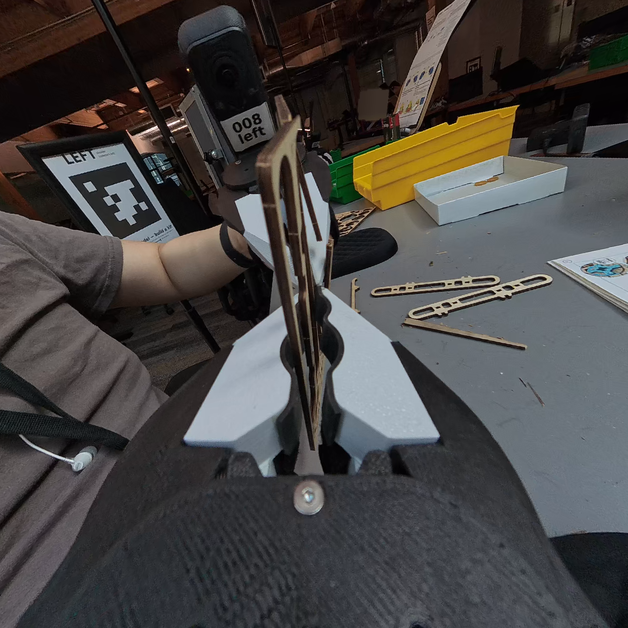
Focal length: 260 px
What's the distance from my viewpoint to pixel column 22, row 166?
459.6 centimetres.
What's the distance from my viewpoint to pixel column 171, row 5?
352.3 centimetres.
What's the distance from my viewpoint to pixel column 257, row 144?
22.9 centimetres.
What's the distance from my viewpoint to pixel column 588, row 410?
15.1 centimetres.
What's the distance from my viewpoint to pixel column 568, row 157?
47.9 centimetres.
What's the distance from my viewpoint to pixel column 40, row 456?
19.7 centimetres.
